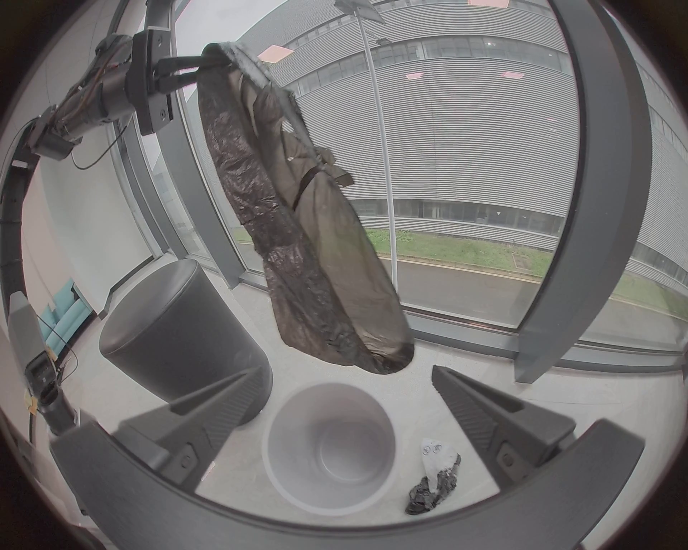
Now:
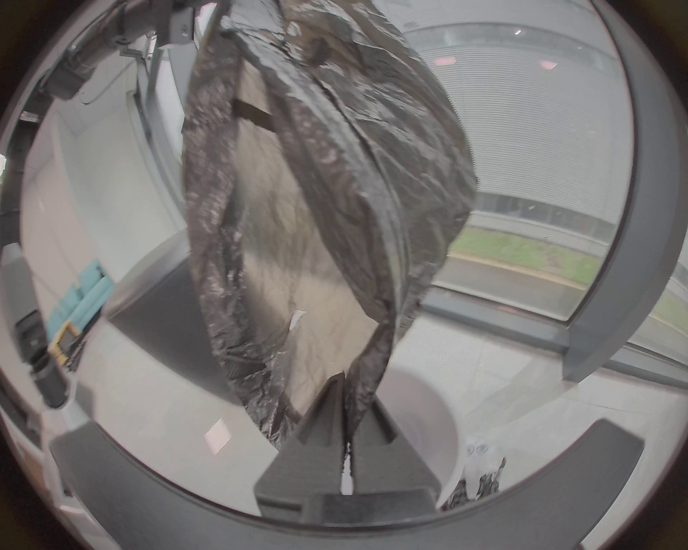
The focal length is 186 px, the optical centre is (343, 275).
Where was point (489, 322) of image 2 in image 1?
[440, 336]
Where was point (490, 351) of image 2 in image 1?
[444, 361]
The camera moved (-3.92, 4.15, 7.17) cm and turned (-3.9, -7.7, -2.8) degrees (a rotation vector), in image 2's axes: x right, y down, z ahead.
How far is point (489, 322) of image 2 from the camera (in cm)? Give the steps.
Match in image 1: (440, 336)
Lens distortion: too large to triangulate
Estimated depth ≈ 43.5 cm
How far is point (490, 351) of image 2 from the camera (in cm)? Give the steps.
Match in image 1: (444, 361)
Lens distortion: too large to triangulate
Estimated depth ≈ 41.2 cm
